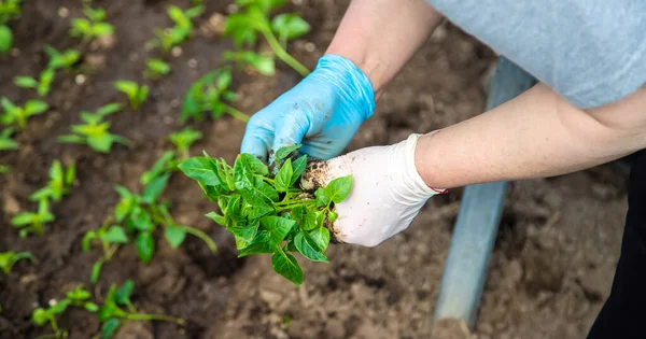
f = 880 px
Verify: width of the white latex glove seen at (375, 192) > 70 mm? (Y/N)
Y

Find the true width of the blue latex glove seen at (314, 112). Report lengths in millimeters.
89 mm

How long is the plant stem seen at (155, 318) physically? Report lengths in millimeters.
73 mm

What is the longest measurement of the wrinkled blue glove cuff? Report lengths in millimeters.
80 mm

